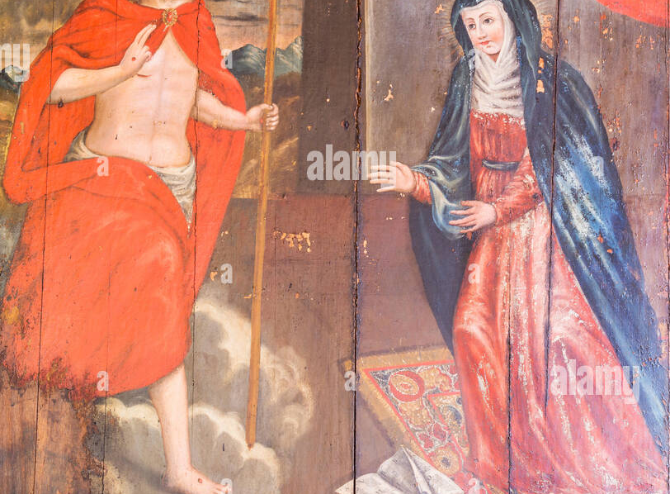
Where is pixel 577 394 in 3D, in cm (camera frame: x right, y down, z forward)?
(94, 57, 397)

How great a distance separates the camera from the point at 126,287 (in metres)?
4.00

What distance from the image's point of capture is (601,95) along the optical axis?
4.09 metres

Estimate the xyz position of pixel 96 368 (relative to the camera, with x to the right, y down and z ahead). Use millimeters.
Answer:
(-917, 463, 3959)

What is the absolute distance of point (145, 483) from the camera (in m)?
3.92

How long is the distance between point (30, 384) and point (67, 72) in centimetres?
124

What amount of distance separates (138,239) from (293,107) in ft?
2.64

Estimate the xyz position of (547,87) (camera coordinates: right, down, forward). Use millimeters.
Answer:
(858, -641, 4089)

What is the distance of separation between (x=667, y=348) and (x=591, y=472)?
57cm

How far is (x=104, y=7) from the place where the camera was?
4.13 m

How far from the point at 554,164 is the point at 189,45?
1547 millimetres

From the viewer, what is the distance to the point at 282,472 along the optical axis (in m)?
3.93

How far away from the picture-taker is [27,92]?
4.09 meters

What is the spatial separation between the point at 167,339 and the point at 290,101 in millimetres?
1055

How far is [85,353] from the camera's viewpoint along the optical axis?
156 inches

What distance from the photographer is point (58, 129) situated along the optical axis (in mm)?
4081

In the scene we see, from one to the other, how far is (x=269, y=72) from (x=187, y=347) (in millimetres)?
1136

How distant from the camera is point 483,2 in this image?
4.13m
